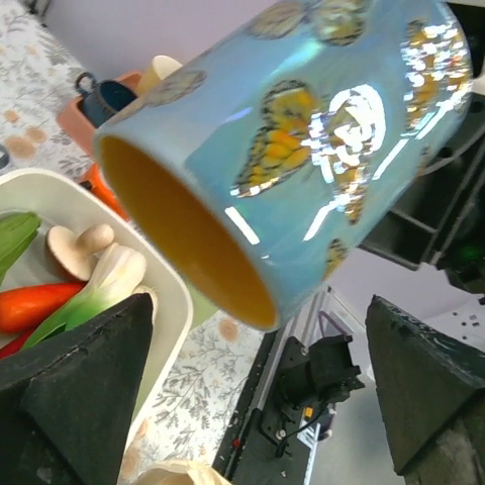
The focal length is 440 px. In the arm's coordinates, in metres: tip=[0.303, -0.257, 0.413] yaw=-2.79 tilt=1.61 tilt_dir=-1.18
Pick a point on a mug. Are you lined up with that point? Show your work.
Mug: at (261, 157)
Going straight down, the gripper lands at: (255, 301)
Gap right in the picture ≈ -0.037 m
Gap up in the picture ≈ 0.002 m
Picture right, in the arm's axes = (cos(yaw), sin(yaw)) = (cos(-2.79), sin(-2.79)) = (-0.939, -0.344)
Picture up, in the arm's axes = (-sin(yaw), cos(yaw)) = (0.344, -0.939)
Move = gap right × picture right + gap up × picture up = -0.037 × (-0.939, -0.344) + 0.002 × (0.344, -0.939) = (0.035, 0.011) m
Target = tip + move = (0.303, -0.257) + (0.035, 0.011) = (0.338, -0.246) m
Distance to move = √(0.035² + 0.011²) = 0.037 m
Lined up (within 0.02 m)? 0.037 ≥ 0.02, so no
